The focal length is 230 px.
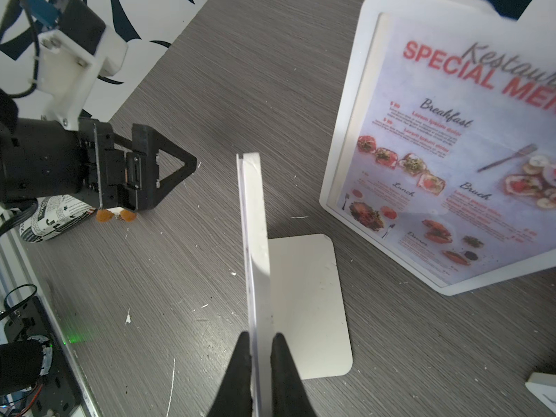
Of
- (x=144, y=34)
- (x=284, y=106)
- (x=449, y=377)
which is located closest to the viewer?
(x=449, y=377)

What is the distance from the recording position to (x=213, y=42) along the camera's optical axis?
0.460 meters

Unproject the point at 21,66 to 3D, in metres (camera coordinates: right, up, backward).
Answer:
(-0.436, 0.225, -0.379)

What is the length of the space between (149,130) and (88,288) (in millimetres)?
336

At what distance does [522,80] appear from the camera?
0.352 feet

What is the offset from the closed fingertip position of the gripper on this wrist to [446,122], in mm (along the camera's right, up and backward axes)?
(100, 97, -44)

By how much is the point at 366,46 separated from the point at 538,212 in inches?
5.20

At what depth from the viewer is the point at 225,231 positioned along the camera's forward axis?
0.341 metres

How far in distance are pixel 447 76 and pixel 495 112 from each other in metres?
0.029

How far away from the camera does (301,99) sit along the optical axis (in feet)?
1.219

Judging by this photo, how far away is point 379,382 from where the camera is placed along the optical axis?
0.823ft

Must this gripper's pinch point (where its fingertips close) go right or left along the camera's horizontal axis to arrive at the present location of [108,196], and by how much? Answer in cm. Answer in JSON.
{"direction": "left", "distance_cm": 13.5}

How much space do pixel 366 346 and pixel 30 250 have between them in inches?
23.66

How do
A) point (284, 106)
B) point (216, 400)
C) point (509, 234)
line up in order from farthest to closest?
point (284, 106), point (509, 234), point (216, 400)

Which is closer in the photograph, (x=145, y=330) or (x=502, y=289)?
(x=502, y=289)

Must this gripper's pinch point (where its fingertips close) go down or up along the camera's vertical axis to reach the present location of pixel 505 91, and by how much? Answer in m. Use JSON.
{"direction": "up", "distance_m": 0.102}

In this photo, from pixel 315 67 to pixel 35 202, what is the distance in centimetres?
38.6

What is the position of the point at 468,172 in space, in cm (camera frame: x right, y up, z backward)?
(11.8, 2.1, -15.0)

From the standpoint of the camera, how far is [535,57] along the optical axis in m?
0.101

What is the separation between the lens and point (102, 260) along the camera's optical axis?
38.2 centimetres

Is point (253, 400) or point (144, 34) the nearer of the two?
point (253, 400)

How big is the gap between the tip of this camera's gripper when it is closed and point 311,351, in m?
0.209

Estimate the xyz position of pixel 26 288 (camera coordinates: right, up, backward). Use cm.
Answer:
(-45.7, -13.6, -40.2)

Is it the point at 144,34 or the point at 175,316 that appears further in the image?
the point at 144,34

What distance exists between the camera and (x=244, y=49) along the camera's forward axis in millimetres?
433

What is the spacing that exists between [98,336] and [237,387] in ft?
1.340

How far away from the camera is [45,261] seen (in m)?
0.411
